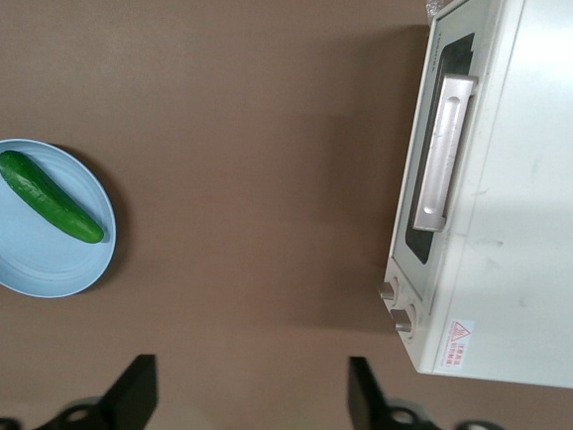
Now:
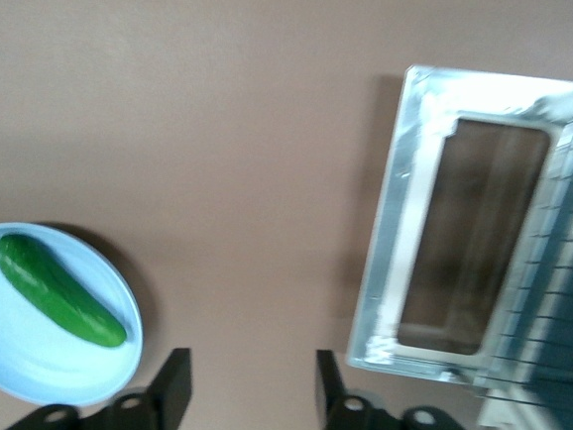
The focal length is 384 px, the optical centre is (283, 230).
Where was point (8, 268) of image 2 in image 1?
[8, 174]
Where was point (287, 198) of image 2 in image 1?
[226, 119]
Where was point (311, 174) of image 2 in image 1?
[243, 100]
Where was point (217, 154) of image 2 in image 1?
[172, 85]
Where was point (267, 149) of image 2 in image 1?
[209, 80]
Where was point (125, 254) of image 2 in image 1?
[102, 168]
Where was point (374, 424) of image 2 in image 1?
on the gripper
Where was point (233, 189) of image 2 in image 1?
[185, 113]
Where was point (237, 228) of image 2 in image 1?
[189, 144]
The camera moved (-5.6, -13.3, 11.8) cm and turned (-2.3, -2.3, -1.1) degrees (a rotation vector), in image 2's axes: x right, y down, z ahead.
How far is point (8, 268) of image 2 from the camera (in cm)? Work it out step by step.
Same point in image 1: (8, 174)
Lens distortion: small
Without the rotation = (8, 174) rotated by (2.3, 2.3, 1.1) degrees = (30, 155)
Disparity in y = 155 - 268 = -113 px
Pixels from centre = 155 - 230 = -75 px
Depth = (focal length * move down - pixels from centre * move ahead) / disparity = (384 * (-13.3) - (-75) * 11.8) / (-113) = (-5107.2 - (-885)) / (-113) = -4222.2 / (-113) = 37.4 cm
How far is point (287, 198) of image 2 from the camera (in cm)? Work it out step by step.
Same point in image 1: (226, 119)
Lens distortion: small
Without the rotation = (226, 119) rotated by (2.3, 2.3, 1.1) degrees = (243, 102)
Disparity in y = 102 - 198 = -96 px
Pixels from centre = 102 - 230 = -128 px
Depth = (focal length * move down - pixels from centre * move ahead) / disparity = (384 * (-13.3) - (-128) * 11.8) / (-96) = (-5107.2 - (-1510.4)) / (-96) = -3596.8 / (-96) = 37.5 cm
